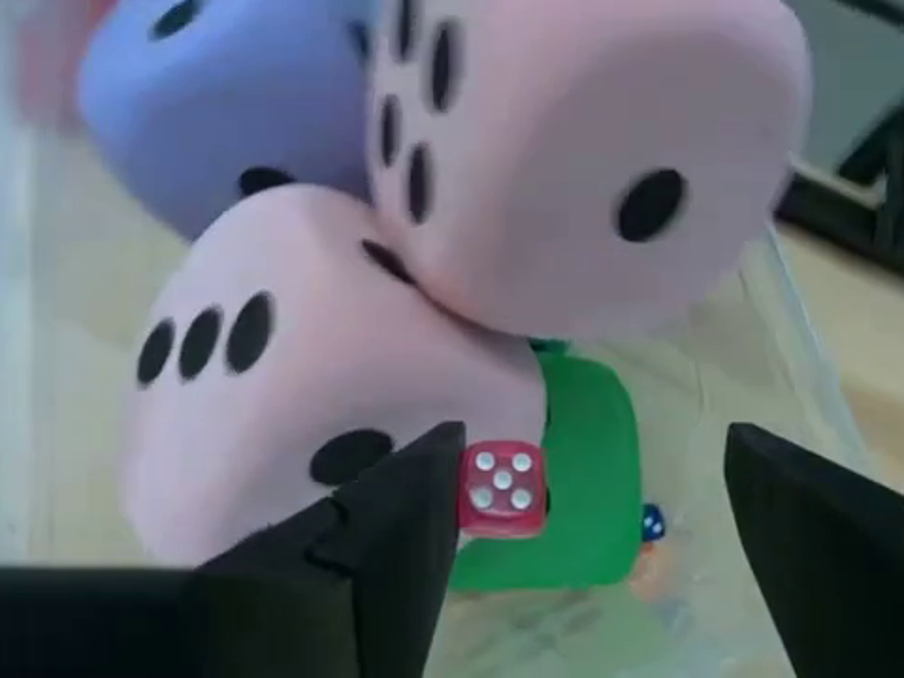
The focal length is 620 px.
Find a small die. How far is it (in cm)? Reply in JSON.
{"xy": [503, 500], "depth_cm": 9.6}
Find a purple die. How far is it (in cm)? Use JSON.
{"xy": [223, 81], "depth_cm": 15.5}
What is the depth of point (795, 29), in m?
0.119
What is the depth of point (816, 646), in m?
0.078
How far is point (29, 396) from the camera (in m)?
0.275
